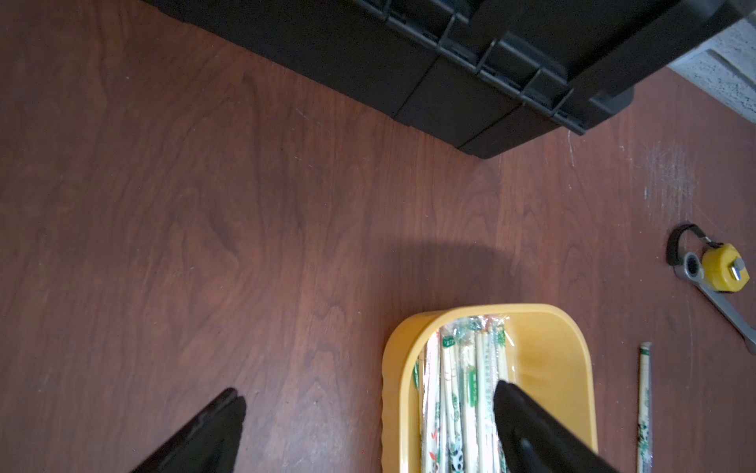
- If the image is split into two equal columns numbered 0 and 1 from the right, which holds the shallow yellow plastic tray @ (x=547, y=349), column 1 or column 0?
- Column 0
- Which half of the picture would contain the part of the shallow yellow plastic tray @ (x=547, y=349), right or left, after a flip that keeps the left and right edges where they are?
- Right
